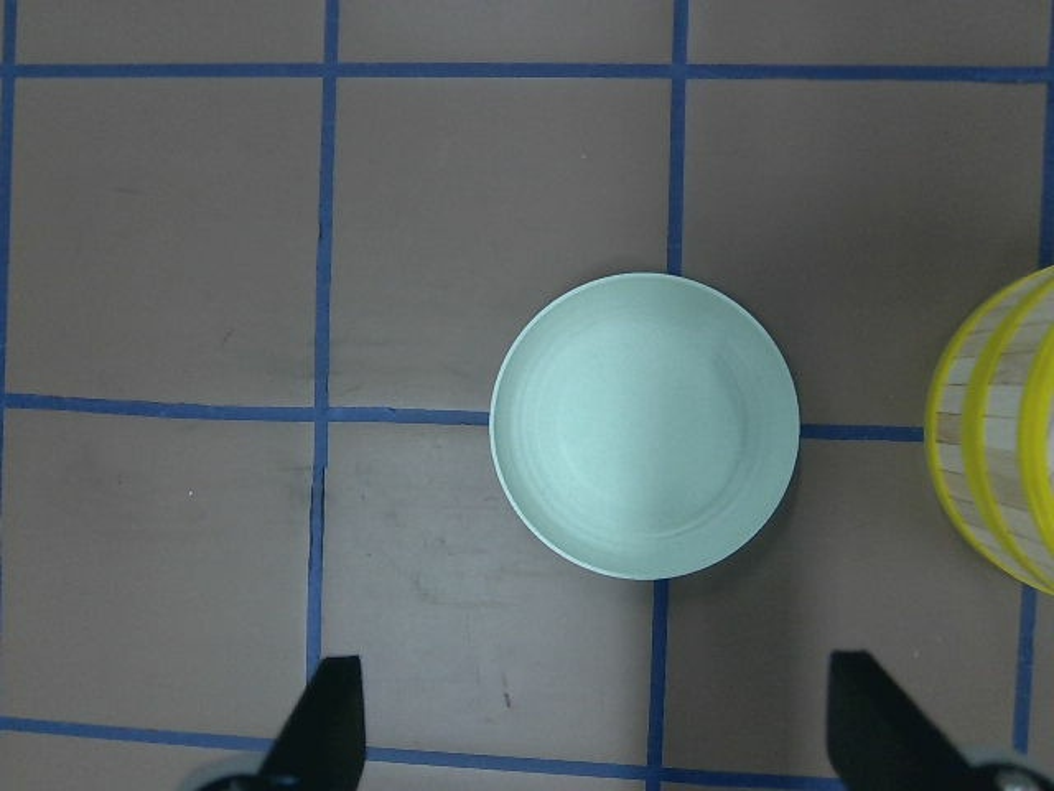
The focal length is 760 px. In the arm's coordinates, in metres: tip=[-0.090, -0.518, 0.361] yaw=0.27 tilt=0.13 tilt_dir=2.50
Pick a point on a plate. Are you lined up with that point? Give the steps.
Plate: at (646, 429)
Going straight down, the gripper lands at: (592, 478)
Offset right in the image: about 0.037 m
Offset up in the image: about 0.033 m
Image right, in the arm's axes = (cos(yaw), sin(yaw)) = (cos(0.27), sin(0.27)) = (0.964, 0.267)
Image up, in the arm's axes = (-sin(yaw), cos(yaw)) = (-0.267, 0.964)
Move = offset right * image right + offset up * image up = 0.037 * (0.964, 0.267) + 0.033 * (-0.267, 0.964) = (0.027, 0.042) m
New position = tip + move = (-0.090, -0.518) + (0.027, 0.042) = (-0.063, -0.476) m
Length of the move = sqrt(0.027^2 + 0.042^2) = 0.050 m
Lined up (within 0.02 m)? 0.050 >= 0.02, so no
